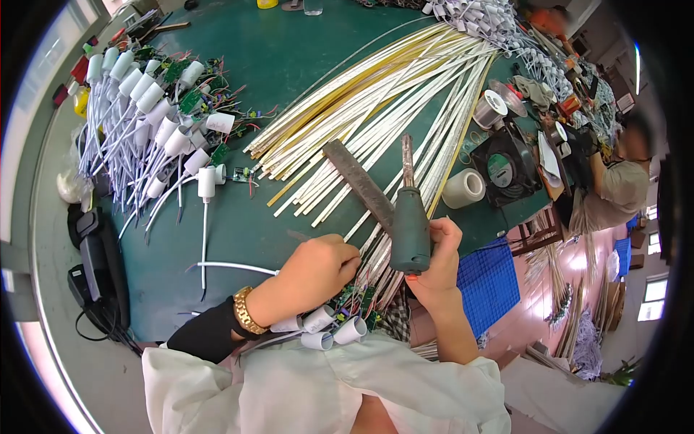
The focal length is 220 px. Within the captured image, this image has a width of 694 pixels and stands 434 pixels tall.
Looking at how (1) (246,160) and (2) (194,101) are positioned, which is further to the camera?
(1) (246,160)

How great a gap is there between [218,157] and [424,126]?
36.9 cm

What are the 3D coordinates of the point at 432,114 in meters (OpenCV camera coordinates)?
(0.193, -0.193, 0.391)

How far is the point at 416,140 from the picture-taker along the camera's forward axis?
0.373 metres

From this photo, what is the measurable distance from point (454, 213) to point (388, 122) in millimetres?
200

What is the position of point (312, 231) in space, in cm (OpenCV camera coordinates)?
(-3.6, 3.2, 32.5)

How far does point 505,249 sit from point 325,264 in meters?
1.068

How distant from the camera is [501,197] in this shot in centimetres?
33.0

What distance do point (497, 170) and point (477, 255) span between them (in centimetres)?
68.9

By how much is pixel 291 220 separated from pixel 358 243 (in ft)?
0.342

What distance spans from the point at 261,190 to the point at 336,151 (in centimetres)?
13.3

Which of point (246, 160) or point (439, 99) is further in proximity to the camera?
point (439, 99)

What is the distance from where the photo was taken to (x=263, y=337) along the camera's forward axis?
290mm

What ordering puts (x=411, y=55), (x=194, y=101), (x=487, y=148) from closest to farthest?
(x=194, y=101)
(x=487, y=148)
(x=411, y=55)

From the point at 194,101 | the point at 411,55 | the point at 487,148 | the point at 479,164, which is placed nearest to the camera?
the point at 194,101

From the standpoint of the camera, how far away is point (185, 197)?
318mm

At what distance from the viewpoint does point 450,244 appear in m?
0.231

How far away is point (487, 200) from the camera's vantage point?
35.6 cm

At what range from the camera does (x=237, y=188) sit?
330 millimetres

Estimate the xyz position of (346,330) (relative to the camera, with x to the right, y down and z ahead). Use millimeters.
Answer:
(13, 160, 265)

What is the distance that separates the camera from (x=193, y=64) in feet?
0.826

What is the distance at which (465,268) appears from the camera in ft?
2.598
